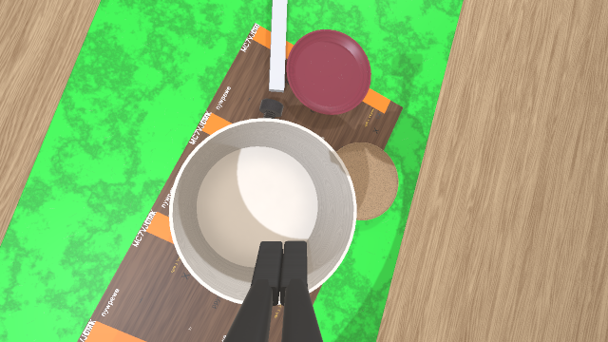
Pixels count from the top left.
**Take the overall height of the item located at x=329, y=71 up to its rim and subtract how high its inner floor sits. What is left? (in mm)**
10 mm.

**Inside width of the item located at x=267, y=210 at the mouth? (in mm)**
209 mm.

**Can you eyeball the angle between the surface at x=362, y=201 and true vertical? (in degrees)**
90 deg.

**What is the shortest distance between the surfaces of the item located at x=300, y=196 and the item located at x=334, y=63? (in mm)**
83 mm.

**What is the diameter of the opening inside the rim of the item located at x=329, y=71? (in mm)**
148 mm.

